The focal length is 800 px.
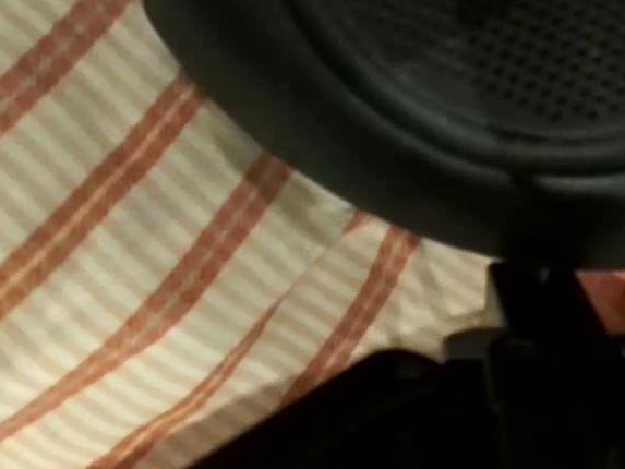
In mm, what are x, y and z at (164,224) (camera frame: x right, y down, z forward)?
(-35, -2, 194)

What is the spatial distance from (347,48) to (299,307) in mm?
103

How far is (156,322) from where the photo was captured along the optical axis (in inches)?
7.87

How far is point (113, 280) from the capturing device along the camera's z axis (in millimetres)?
196

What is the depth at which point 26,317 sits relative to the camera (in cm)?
19.6

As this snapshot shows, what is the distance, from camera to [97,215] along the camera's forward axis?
192 millimetres

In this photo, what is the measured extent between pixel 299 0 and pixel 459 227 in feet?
0.14

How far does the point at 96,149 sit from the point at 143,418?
6.9cm

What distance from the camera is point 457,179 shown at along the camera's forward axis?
124 mm

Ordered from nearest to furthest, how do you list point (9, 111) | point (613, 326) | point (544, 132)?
1. point (544, 132)
2. point (9, 111)
3. point (613, 326)

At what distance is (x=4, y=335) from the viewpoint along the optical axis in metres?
0.20

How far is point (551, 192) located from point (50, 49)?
124 mm

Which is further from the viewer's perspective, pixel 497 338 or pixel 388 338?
pixel 388 338

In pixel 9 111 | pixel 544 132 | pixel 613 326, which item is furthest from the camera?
pixel 613 326

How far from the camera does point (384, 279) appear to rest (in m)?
0.22

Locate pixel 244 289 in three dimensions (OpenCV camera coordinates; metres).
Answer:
(-0.017, 0.014, 0.202)

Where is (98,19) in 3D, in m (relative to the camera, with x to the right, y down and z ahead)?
(-0.049, -0.050, 0.192)

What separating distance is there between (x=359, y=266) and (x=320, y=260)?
1.1cm

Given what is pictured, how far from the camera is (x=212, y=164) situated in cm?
19.3

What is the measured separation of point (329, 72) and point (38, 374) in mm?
119

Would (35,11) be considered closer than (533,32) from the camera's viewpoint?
No

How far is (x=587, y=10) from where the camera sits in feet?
0.40

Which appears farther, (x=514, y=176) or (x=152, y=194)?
(x=152, y=194)
